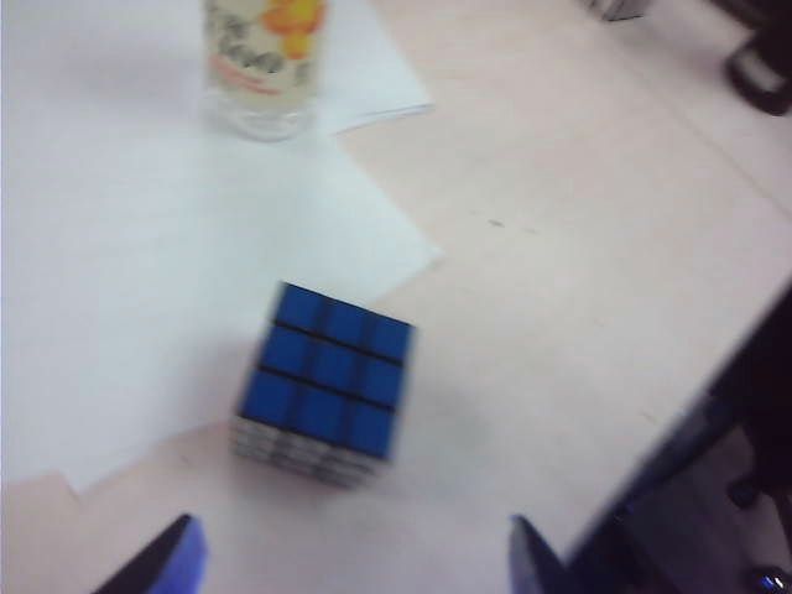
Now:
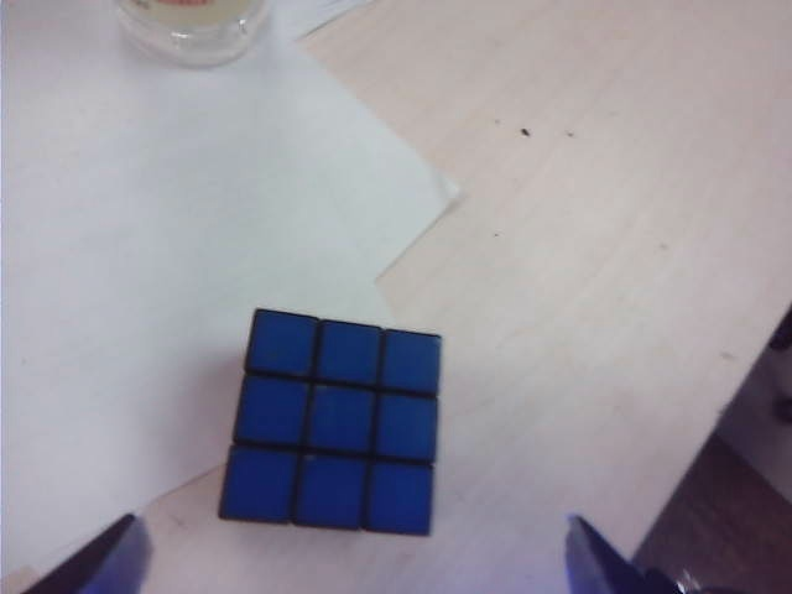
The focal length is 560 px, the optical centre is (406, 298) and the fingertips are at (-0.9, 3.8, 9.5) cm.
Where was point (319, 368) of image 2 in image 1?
[325, 330]
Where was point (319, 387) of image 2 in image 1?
[322, 342]
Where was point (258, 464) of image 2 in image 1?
[271, 384]
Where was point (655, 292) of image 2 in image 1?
[588, 355]
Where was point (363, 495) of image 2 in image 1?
[342, 421]
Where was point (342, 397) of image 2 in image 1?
[337, 352]
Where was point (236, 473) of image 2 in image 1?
[256, 387]
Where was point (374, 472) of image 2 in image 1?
[352, 407]
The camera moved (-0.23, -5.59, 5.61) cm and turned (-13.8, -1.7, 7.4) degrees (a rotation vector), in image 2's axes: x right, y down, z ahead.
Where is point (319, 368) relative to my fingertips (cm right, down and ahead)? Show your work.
Same point in image 1: (325, 330)
Lens distortion: small
With the camera's turn undone = (325, 330) rotated by (13.8, 1.7, -7.4) degrees = (337, 204)
Disparity in y = 204 − 368 = -164 px
Pixels from centre = 204 − 298 = -94 px
Depth = (focal length × move down − pixels from centre × move ahead) / disparity = (560 × (-5.59) − (-94) × 5.61) / (-164) = (-3130.4 − (-527.34)) / (-164) = -2603.06 / (-164) = 15.9 cm
Right of the camera = (x − centre x) × depth / focal length = (319 − 406) × 15.9 / 560 = -2.5 cm
Down from the camera = (y − centre y) × depth / focal length = (368 − 298) × 15.9 / 560 = 2.0 cm
Offset = (right, down, depth) − fingertips = (-2.5, 2.0, 15.9) − (-0.9, 3.8, 9.5) = (-1.6, -1.8, 6.4) cm
Is that point where the fingertips would close? no
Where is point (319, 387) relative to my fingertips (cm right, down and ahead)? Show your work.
Same point in image 1: (322, 342)
Lens distortion: small
With the camera's turn undone = (322, 342) rotated by (13.8, 1.7, -7.4) degrees = (336, 216)
Disparity in y = 216 − 387 = -171 px
Pixels from centre = 216 − 298 = -82 px
Depth = (focal length × move down − pixels from centre × move ahead) / disparity = (560 × (-5.59) − (-82) × 5.61) / (-171) = (-3130.4 − (-460.02)) / (-171) = -2670.38 / (-171) = 15.6 cm
Right of the camera = (x − centre x) × depth / focal length = (319 − 406) × 15.6 / 560 = -2.4 cm
Down from the camera = (y − centre y) × depth / focal length = (387 − 298) × 15.6 / 560 = 2.5 cm
Offset = (right, down, depth) − fingertips = (-2.4, 2.5, 15.6) − (-0.9, 3.8, 9.5) = (-1.5, -1.3, 6.1) cm
Is that point where the fingertips would close? no
